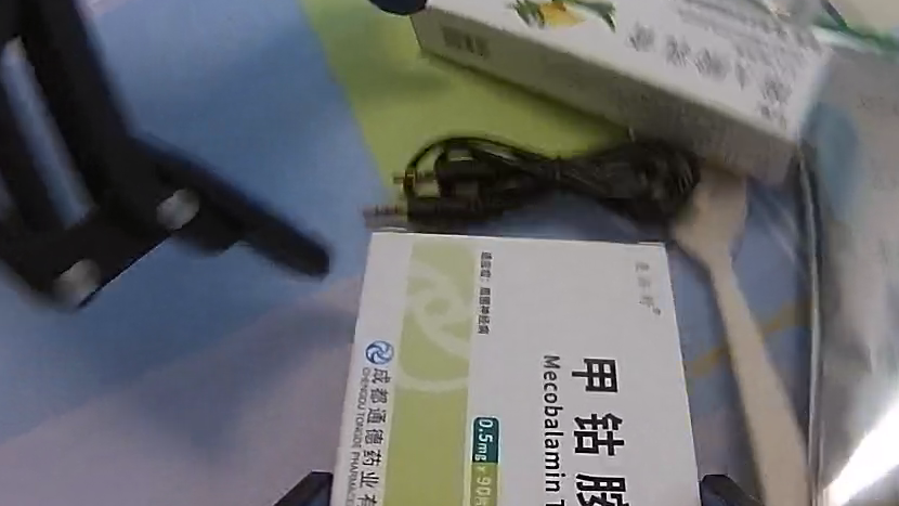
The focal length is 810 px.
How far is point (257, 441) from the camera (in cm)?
19.8
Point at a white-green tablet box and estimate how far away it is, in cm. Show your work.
Position in the image: (521, 468)
Opposite edges: (334, 468), (696, 485)
Size in the image = √((696 − 334)² + (485 − 468)²) = 362 px
Physical size ≈ 5.8 cm
Depth = focal length × physical size / size in the image = 810 × 5.8 / 362 = 13.0 cm
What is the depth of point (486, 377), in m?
0.137
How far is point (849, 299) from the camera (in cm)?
16.6
